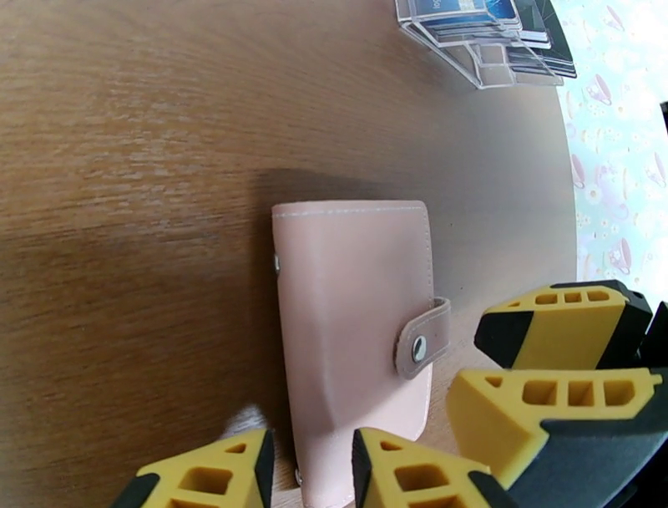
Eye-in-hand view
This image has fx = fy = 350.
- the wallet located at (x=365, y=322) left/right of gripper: right
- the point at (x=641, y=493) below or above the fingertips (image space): below
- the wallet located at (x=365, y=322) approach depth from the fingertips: 2.8cm
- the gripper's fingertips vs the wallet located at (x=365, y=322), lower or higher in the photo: lower
